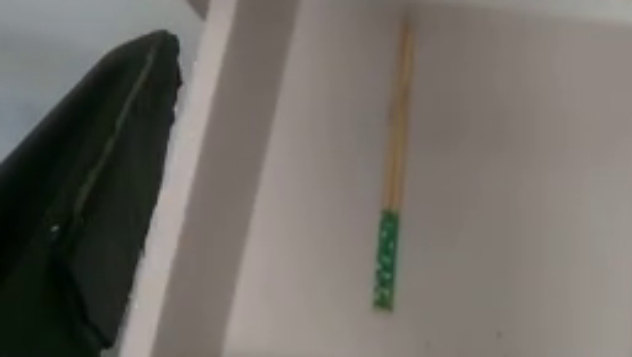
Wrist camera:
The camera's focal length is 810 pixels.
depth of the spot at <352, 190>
62.0 cm
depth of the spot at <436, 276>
60.3 cm
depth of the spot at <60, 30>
65.9 cm
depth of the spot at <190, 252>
51.3 cm
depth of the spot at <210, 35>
51.0 cm
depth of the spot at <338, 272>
61.4 cm
